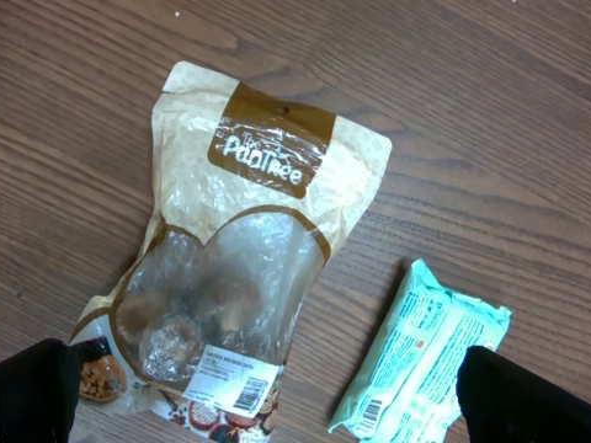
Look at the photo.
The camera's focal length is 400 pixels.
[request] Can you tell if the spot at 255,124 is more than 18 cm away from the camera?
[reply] yes
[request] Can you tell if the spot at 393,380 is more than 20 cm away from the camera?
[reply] yes
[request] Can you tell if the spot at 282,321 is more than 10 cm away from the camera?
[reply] yes
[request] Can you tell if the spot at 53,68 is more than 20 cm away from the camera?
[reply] yes
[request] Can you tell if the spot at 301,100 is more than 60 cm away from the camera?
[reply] no
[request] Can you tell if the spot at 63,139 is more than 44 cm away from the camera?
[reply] no
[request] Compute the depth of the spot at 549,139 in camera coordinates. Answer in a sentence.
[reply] The camera is separated from the spot at 549,139 by 30 cm.
